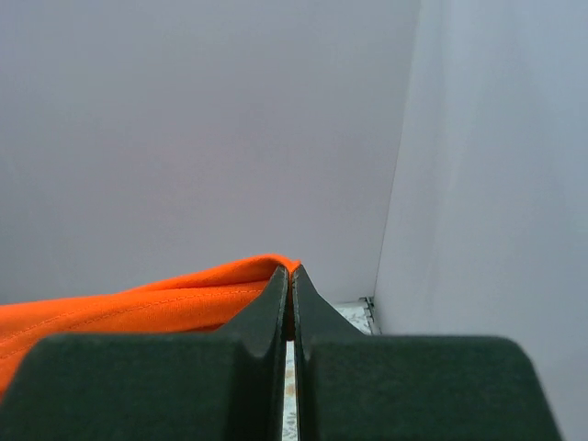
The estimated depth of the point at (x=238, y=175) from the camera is 785 mm.
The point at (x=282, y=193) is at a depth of 814 mm.
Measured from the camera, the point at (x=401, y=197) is 765 mm away.
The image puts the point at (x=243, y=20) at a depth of 625 mm.
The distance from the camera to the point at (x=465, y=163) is 516 mm.
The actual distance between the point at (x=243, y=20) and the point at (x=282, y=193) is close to 348 mm.
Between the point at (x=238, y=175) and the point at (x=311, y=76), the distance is 255 mm.
